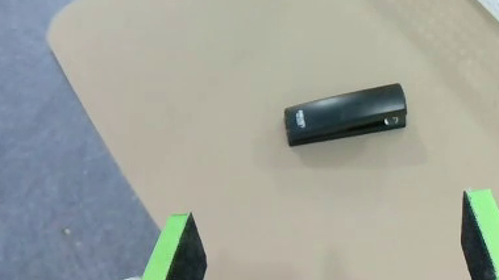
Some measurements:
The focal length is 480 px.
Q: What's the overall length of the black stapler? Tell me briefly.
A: Around 114 millimetres long.
